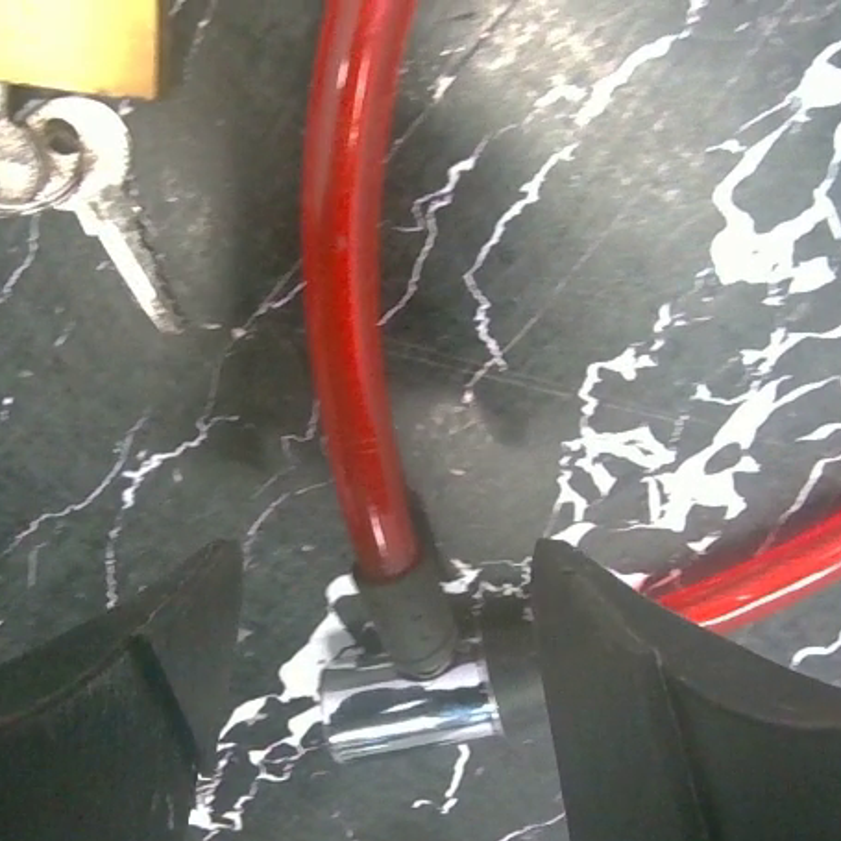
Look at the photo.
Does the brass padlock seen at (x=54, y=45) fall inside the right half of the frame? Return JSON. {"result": "no"}
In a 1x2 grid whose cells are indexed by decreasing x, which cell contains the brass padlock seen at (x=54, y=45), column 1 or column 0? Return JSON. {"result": "column 1"}
